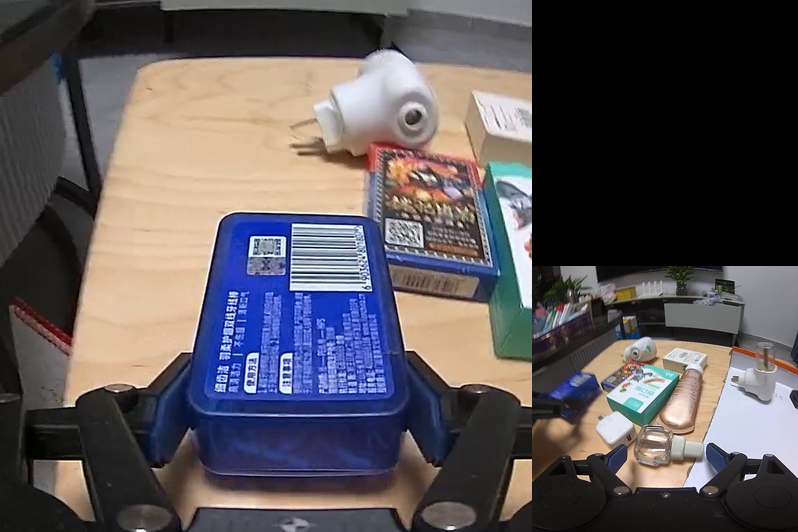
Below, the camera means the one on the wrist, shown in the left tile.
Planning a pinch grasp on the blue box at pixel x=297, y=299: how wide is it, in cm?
5.4 cm

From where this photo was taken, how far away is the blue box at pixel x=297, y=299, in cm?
14.4 cm

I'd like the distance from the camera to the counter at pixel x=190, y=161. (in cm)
29.5 cm

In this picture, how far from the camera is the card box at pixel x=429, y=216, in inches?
9.0 in

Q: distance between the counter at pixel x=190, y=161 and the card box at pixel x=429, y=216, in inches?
5.6 in

